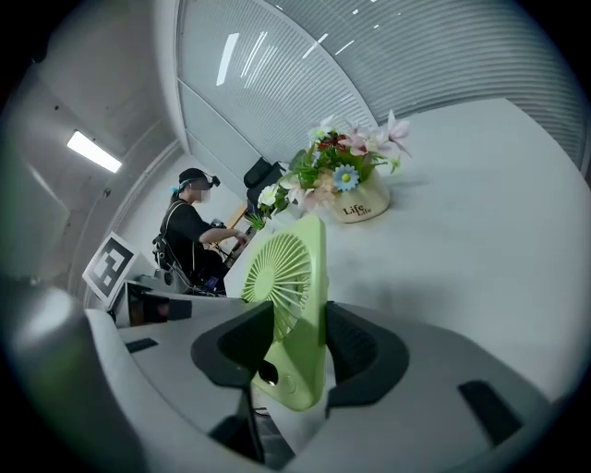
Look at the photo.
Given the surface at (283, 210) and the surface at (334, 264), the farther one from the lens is the surface at (283, 210).
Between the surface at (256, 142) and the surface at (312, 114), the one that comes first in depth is the surface at (312, 114).
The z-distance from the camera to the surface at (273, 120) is 858 millimeters.
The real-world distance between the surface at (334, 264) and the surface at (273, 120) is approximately 1109 millimeters.
